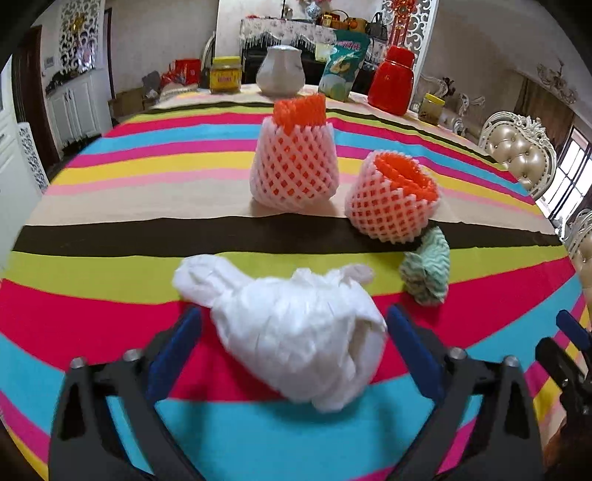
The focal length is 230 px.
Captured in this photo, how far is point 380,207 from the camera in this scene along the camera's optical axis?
7.02 inches

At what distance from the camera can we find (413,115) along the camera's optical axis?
2.176 feet

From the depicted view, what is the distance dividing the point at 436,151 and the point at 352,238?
41.6 cm

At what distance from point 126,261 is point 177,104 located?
46.9 centimetres

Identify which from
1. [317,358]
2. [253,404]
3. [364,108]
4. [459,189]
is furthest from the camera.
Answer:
[364,108]

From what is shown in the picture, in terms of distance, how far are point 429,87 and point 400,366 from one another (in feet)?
11.869

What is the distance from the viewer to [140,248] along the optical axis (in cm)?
16.4

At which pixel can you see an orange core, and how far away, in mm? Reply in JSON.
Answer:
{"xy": [294, 159], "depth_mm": 168}

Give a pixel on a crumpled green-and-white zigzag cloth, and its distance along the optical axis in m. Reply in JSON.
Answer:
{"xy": [426, 272], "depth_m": 0.144}

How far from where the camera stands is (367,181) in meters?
0.179

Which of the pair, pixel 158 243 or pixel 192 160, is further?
pixel 192 160

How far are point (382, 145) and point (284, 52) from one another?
336 millimetres

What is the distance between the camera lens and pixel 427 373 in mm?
66

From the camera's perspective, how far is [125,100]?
2226mm

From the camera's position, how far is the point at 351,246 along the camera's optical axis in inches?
7.89

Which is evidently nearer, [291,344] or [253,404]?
[291,344]

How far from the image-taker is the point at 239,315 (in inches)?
3.65

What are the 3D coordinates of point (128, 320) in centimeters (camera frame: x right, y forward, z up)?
(-11.9, 12.4, -5.5)

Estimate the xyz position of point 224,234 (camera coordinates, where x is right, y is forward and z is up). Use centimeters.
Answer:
(-6.1, 18.9, 0.8)

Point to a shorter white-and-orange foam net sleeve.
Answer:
[394,196]

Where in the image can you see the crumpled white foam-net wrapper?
(296,333)
